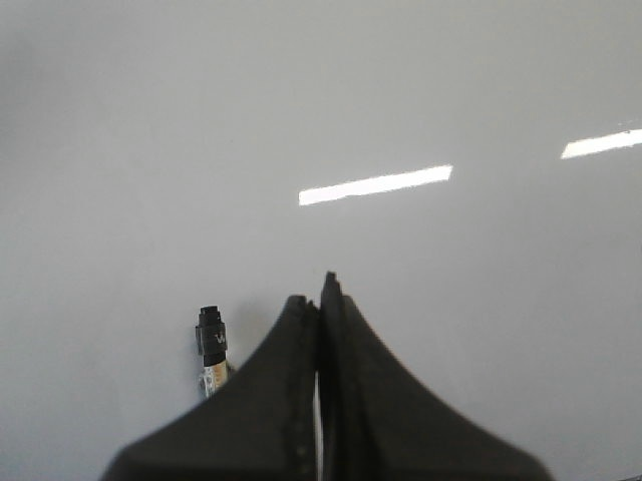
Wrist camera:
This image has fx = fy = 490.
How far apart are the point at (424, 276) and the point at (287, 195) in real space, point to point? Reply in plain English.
That's roughly 131 mm.
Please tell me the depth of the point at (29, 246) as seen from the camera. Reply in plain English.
It's 381 mm away.
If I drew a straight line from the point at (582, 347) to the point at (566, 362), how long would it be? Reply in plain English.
About 18 mm apart.
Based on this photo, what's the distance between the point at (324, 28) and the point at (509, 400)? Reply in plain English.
Best guess: 342 mm.
